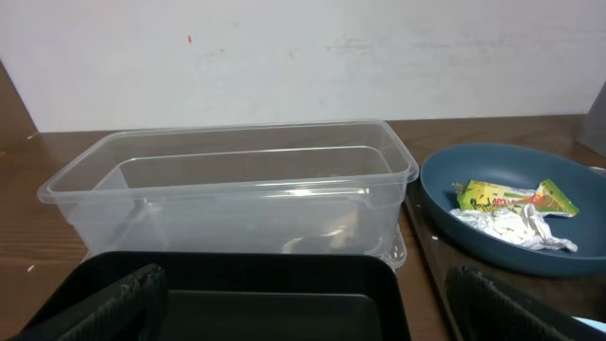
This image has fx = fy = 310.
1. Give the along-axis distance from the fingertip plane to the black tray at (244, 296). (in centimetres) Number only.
13.0
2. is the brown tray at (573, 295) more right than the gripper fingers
yep
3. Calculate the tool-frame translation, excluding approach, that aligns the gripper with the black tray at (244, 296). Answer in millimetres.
55 to the left, then 154 down
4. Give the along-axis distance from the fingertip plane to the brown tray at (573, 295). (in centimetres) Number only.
12.4
